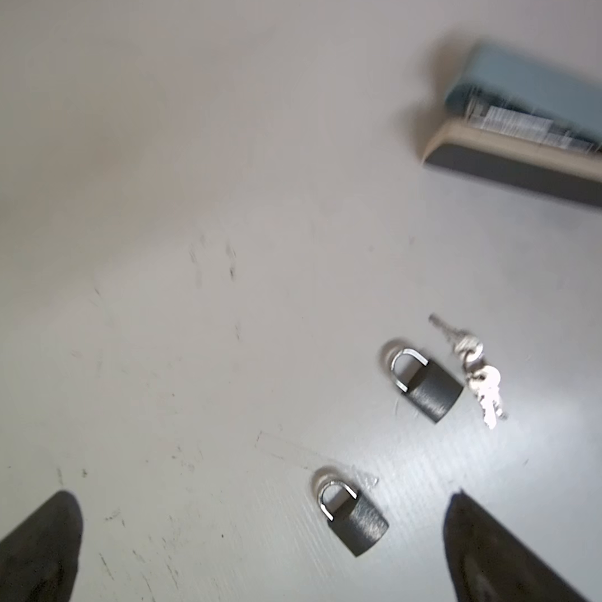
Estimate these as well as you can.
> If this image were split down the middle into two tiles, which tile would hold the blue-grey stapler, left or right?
right
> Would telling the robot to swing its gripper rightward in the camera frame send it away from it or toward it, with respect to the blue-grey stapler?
toward it
